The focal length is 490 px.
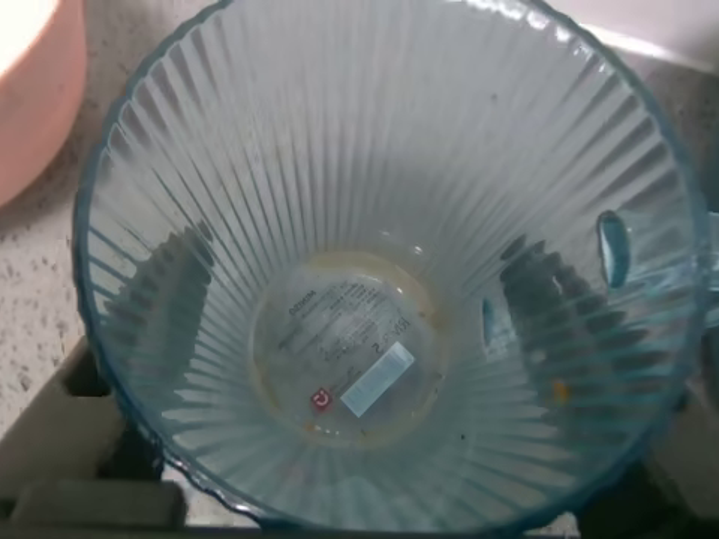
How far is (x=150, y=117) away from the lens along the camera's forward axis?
90 millimetres

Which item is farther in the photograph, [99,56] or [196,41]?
[99,56]

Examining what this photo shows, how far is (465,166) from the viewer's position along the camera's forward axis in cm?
12.5

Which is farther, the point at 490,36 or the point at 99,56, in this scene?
the point at 99,56

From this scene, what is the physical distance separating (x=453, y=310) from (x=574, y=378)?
5.0cm

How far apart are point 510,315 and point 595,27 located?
0.670ft

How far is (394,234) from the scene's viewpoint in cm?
14.7

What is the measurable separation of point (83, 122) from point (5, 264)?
0.229ft

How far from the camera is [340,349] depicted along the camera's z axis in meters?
0.149

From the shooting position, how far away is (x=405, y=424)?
0.144 meters

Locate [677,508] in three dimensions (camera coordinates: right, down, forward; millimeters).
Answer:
(42, 32, 68)

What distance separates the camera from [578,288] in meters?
0.104

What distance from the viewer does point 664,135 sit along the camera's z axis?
9.2 centimetres

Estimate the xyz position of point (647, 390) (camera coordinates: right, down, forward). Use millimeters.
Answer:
(46, 19, 82)

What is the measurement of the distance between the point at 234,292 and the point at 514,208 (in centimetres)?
7.5

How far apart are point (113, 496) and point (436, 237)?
10.5cm

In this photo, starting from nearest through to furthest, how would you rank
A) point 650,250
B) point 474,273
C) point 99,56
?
point 650,250, point 474,273, point 99,56

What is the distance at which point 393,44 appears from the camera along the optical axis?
11.0 centimetres

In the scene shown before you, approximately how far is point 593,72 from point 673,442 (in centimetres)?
6.8

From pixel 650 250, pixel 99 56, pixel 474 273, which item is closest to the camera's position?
pixel 650 250

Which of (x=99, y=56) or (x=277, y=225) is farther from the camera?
(x=99, y=56)

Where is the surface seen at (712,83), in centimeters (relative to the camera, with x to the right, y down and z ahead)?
(17.4, -9.2, 25.8)

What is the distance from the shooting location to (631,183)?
0.097 metres
